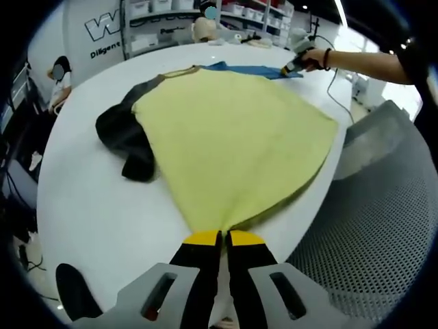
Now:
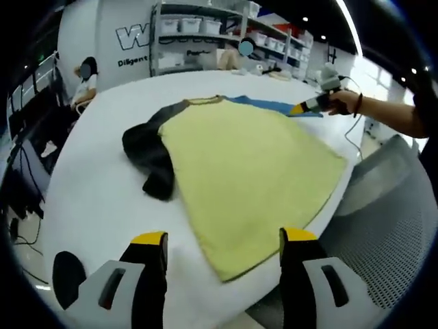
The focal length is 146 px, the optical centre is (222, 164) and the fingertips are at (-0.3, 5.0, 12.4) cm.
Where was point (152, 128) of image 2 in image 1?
[126, 108]
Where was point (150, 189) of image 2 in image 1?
[130, 173]
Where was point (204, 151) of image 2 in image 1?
[183, 121]
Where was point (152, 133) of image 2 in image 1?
[125, 113]
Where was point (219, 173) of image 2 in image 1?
[201, 142]
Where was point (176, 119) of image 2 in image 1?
[150, 95]
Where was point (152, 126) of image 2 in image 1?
[125, 106]
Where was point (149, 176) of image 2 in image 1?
[127, 159]
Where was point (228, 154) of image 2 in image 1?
[209, 122]
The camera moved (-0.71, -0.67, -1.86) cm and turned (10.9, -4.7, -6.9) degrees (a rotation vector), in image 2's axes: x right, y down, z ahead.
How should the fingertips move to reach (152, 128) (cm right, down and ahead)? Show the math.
Match in image 1: (126, 108)
Lens distortion: too large to triangulate
Depth ≈ 23.3 cm
Right of the camera ≈ -12.3 cm
Down from the camera ≈ -6.3 cm
From the fingertips = (right, down, depth) − fingertips = (-12.3, -6.3, 23.3) − (-0.3, 5.0, 12.4) = (-12.0, -11.3, 10.9) cm
Between the fingers? no
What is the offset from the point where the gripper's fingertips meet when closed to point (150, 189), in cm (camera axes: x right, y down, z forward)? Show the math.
Match in image 1: (130, 173)
Lens distortion: too large to triangulate
Depth ≈ 16.9 cm
Right of the camera ≈ -9.1 cm
Down from the camera ≈ 3.2 cm
From the fingertips = (right, down, depth) − fingertips = (-9.1, 3.2, 16.9) − (-0.3, 5.0, 12.4) = (-8.8, -1.8, 4.5) cm
Between the fingers? no
